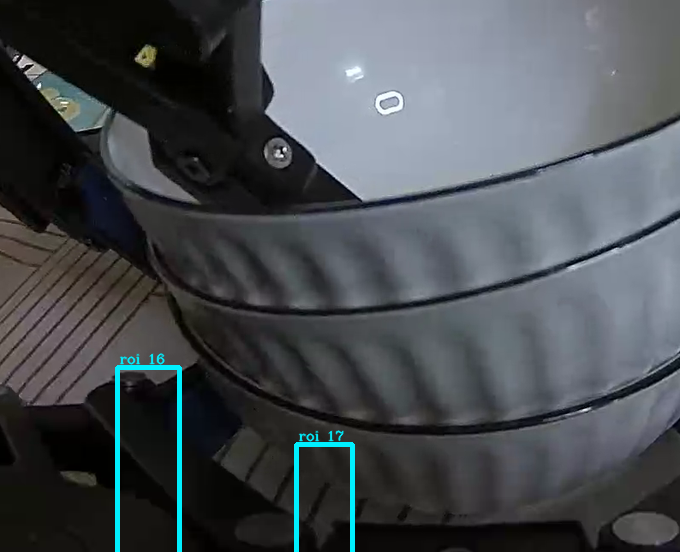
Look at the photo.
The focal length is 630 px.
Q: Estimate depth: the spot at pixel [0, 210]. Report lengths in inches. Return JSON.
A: {"estimate_in": 11.9}
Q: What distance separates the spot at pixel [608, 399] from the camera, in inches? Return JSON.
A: {"estimate_in": 2.9}
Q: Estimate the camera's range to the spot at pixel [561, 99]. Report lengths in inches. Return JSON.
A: {"estimate_in": 5.2}
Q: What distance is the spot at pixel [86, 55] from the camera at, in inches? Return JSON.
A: {"estimate_in": 3.3}
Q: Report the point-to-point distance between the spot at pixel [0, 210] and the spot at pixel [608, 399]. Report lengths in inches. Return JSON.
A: {"estimate_in": 12.6}
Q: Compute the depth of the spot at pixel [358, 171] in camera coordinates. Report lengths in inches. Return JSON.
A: {"estimate_in": 5.8}
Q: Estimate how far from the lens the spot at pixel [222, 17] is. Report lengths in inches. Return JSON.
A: {"estimate_in": 2.8}
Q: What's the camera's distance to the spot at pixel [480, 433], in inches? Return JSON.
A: {"estimate_in": 2.9}
